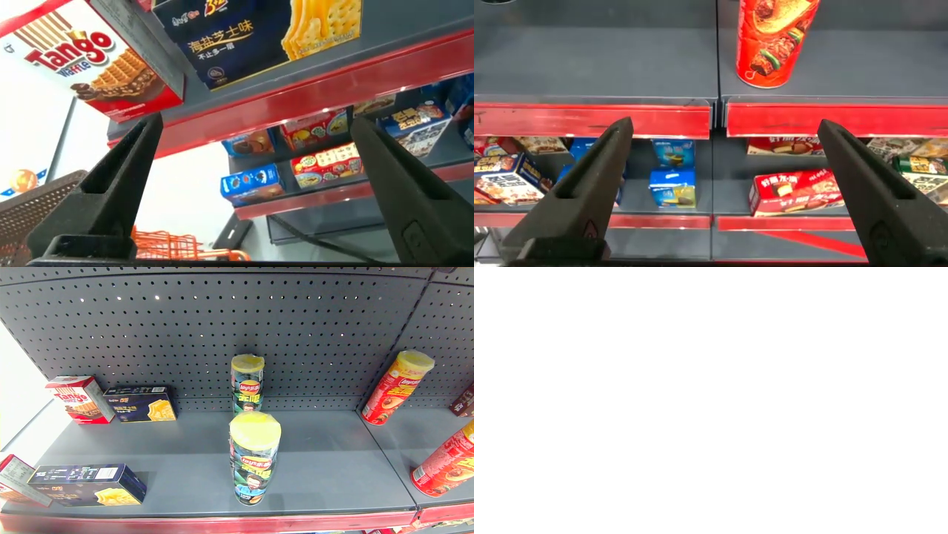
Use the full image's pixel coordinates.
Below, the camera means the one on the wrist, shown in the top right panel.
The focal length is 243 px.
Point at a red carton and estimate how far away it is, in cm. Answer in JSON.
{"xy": [796, 191], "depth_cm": 50.4}
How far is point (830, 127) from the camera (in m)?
0.112
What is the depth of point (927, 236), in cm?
6.5
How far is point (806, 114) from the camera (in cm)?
26.8
